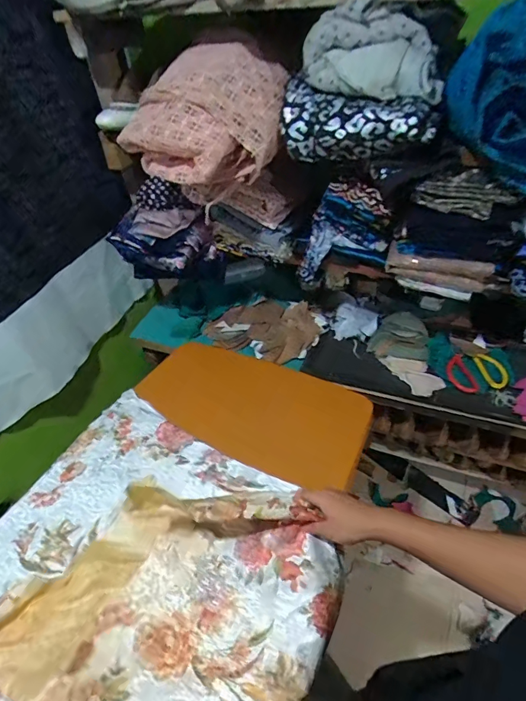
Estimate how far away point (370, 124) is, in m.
0.65
